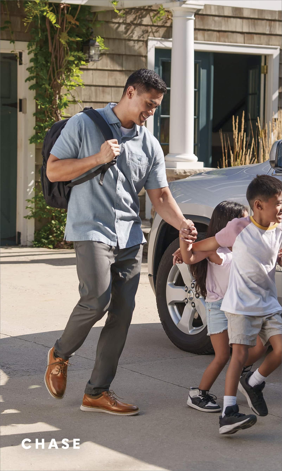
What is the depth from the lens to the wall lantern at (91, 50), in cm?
988.3
